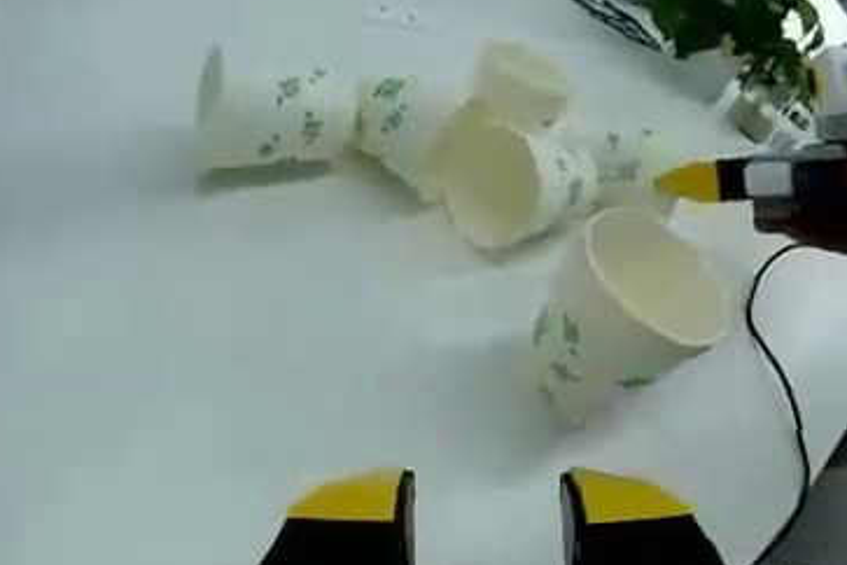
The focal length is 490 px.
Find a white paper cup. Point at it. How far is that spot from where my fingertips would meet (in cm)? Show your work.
Where the fingertips would meet: pixel (476, 433), depth ≈ 12.4 cm
White paper cup: pixel (523, 85), depth ≈ 29.3 cm
Ahead = object depth − fingertip depth = 29.3 − 12.4 = 16.9 cm
Right of the fingertips ≈ 2.6 cm
Down from the fingertips ≈ -14.8 cm
Straight-line distance = √(ahead² + right² + down²) = √(16.9² + 2.6² + (-14.8)²) = 22.6 cm
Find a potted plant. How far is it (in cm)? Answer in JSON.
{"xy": [719, 10], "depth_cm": 69.7}
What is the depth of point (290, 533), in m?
0.08
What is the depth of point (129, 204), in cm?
21.4
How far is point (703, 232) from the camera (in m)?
0.44
